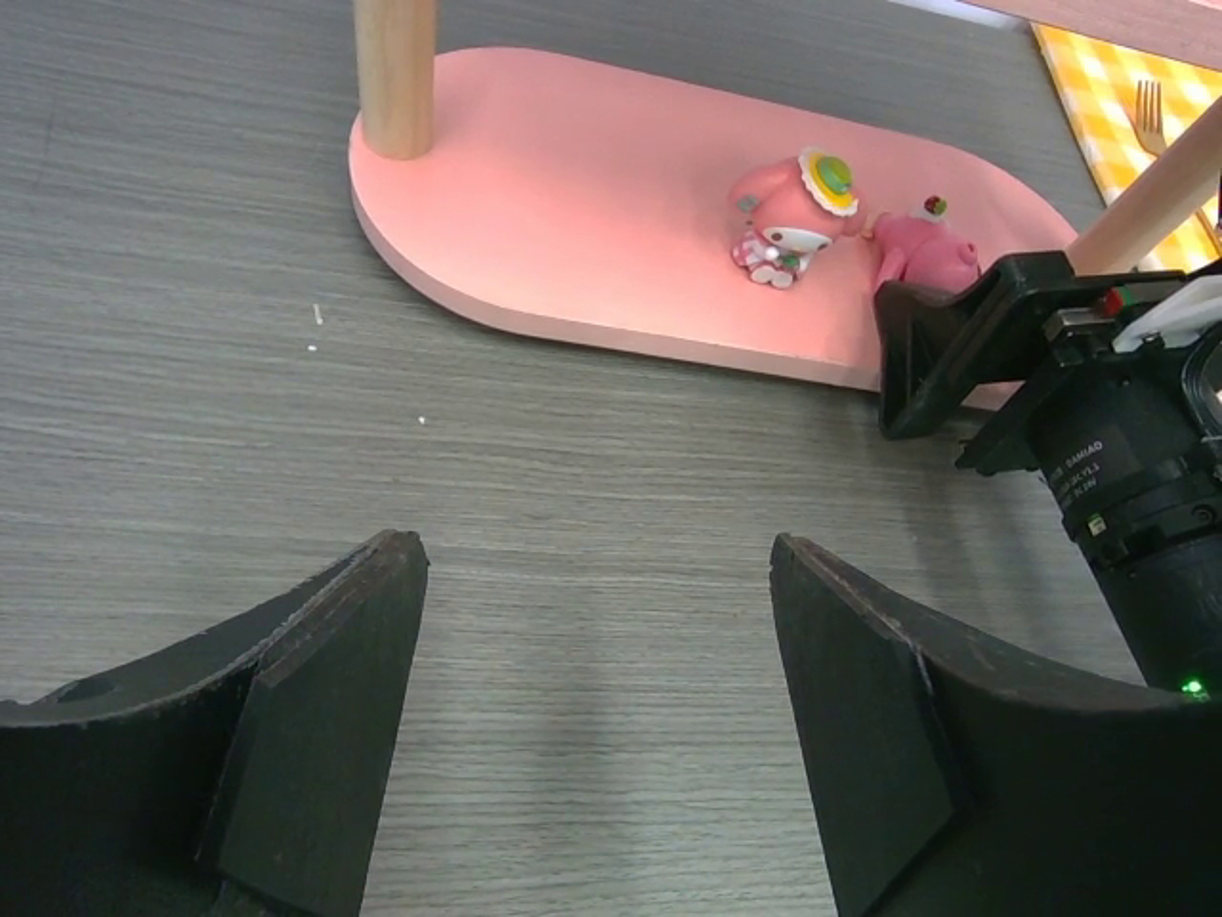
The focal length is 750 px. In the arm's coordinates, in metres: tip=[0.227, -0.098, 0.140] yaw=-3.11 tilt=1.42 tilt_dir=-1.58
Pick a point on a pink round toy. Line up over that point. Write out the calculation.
Pink round toy: at (799, 201)
Going straight down, the gripper lands at: (516, 706)
Offset right in the picture ~ 0.092 m
Offset up in the picture ~ 0.178 m
Picture right, in the arm's axes = (cos(yaw), sin(yaw)) = (cos(-3.11), sin(-3.11)) = (-1.000, -0.032)
Picture up, in the arm's axes = (-sin(yaw), cos(yaw)) = (0.032, -1.000)
Move = offset right * picture right + offset up * picture up = 0.092 * (-1.000, -0.032) + 0.178 * (0.032, -1.000) = (-0.086, -0.181) m
New position = tip + move = (0.227, -0.098) + (-0.086, -0.181) = (0.141, -0.279) m
Length of the move = sqrt((-0.086)**2 + (-0.181)**2) = 0.200 m
Lined up to begin with (within 0.02 m)? 0.200 >= 0.02, so no
